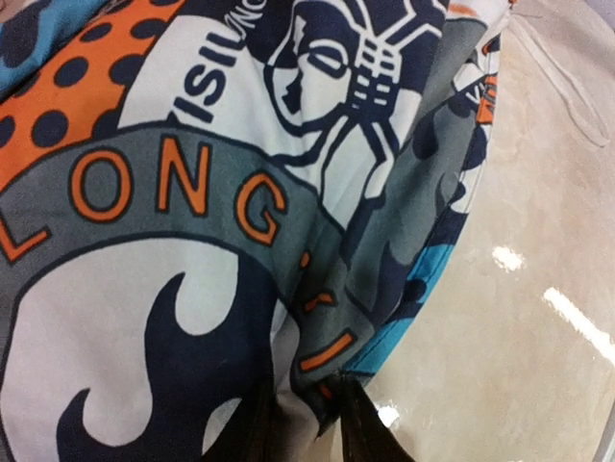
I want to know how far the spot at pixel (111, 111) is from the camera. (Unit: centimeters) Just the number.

8.3

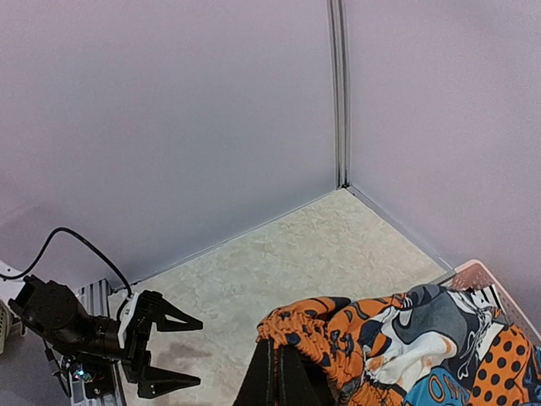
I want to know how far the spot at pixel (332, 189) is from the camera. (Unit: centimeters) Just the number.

86.4

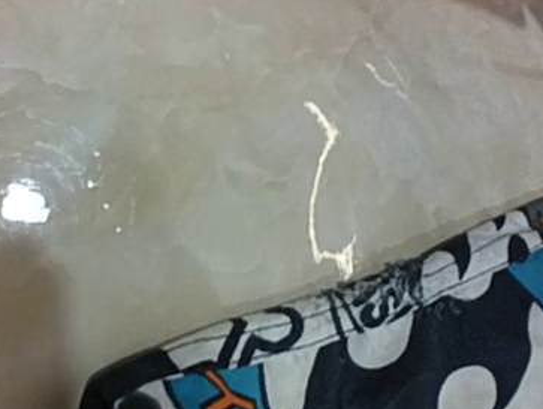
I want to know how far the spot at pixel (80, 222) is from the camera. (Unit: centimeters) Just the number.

11.5

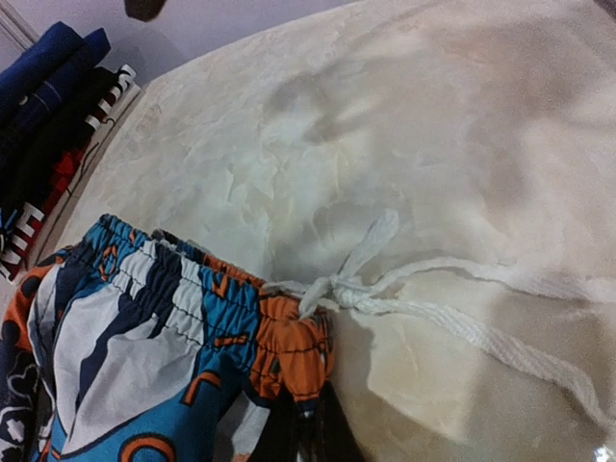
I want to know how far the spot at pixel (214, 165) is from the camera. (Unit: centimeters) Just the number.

19.2

